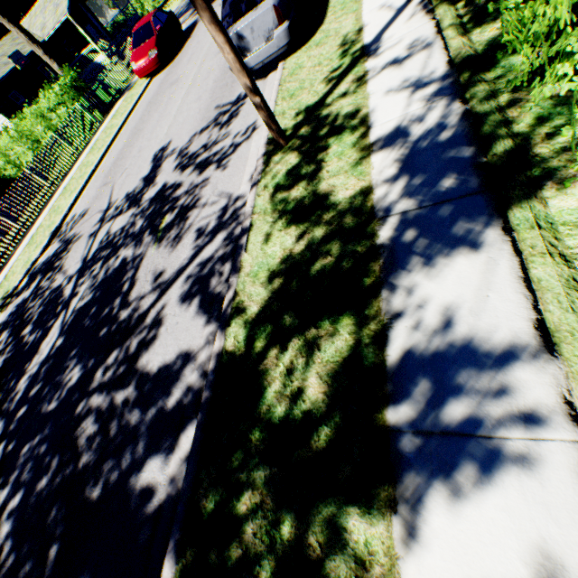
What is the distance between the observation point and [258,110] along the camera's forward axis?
4.65 meters

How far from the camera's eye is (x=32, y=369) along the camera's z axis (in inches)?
238

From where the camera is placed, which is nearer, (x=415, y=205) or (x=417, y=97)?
(x=415, y=205)

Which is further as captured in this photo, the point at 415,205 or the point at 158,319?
the point at 158,319

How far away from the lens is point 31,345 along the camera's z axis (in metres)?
6.65

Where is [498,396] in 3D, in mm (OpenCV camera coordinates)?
(1513, 771, 2082)

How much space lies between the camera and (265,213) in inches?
177

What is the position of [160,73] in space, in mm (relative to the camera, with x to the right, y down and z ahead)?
(-6614, -11069, 14852)

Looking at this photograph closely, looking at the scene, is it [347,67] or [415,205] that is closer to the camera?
[415,205]

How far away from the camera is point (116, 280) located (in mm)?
6113

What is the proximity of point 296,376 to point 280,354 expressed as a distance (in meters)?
0.32

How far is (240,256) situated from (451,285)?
2.79 m

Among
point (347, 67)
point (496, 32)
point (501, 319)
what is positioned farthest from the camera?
point (347, 67)

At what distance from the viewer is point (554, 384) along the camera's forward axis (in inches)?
77.5

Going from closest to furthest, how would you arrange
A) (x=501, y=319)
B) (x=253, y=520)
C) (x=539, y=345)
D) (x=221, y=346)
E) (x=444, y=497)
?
(x=444, y=497) → (x=539, y=345) → (x=501, y=319) → (x=253, y=520) → (x=221, y=346)

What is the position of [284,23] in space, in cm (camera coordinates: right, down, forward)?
(-11, -591, 642)

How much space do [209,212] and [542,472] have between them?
558cm

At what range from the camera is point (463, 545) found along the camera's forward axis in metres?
1.82

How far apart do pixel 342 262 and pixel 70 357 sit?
5.50 m

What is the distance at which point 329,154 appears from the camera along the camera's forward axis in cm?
441

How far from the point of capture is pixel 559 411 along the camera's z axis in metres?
1.89

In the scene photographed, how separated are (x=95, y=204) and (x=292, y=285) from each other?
9187 mm

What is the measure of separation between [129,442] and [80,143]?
16.9 meters
